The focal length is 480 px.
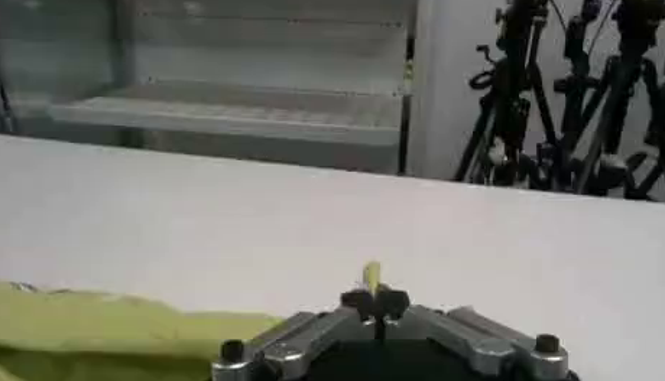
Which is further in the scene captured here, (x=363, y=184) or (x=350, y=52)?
(x=350, y=52)

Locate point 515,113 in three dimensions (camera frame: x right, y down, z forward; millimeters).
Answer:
(400, -168, 1022)

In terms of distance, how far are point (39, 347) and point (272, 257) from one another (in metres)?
0.181

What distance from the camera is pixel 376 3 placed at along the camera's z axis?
1.352 m

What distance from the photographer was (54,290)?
1.221 feet

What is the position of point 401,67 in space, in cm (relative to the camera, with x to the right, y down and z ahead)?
(20.2, -35.9, 139.0)

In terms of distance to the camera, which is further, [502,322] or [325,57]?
[325,57]

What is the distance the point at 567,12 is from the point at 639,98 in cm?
39.1

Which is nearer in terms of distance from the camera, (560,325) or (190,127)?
(560,325)

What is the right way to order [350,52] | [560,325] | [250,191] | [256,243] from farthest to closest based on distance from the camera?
[350,52] → [250,191] → [256,243] → [560,325]

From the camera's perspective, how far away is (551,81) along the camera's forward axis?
1424mm

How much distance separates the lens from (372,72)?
141.9cm

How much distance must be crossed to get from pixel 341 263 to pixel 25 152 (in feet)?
1.789

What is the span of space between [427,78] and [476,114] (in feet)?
0.661

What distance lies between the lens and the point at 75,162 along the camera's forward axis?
26.31 inches

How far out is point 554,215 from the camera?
51.2cm

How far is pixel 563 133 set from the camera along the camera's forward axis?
1.143 metres

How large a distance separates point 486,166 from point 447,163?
1.477 feet

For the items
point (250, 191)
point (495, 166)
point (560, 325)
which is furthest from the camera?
point (495, 166)

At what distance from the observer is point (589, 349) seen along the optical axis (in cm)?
30.7

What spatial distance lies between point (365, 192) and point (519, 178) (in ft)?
2.326

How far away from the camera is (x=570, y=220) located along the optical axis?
0.504 meters

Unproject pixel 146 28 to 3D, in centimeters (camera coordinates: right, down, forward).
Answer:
(-57.6, -50.5, 153.2)
